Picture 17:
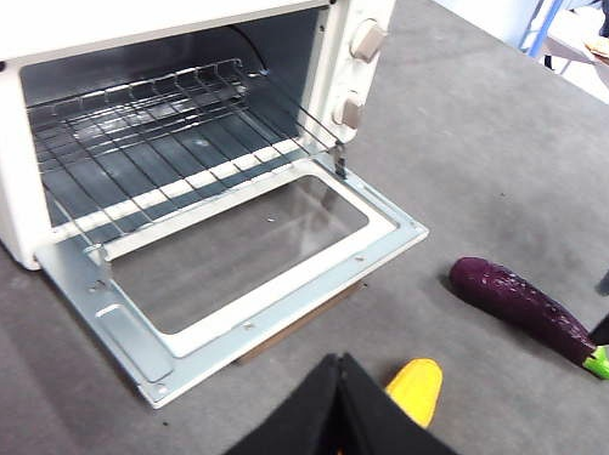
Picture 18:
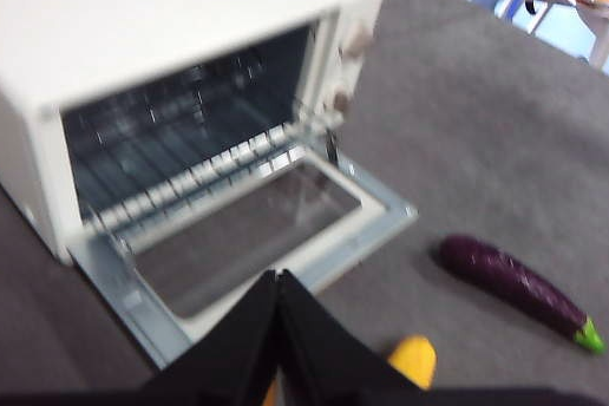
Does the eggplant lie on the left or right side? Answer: Right
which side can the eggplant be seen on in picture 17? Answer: Right
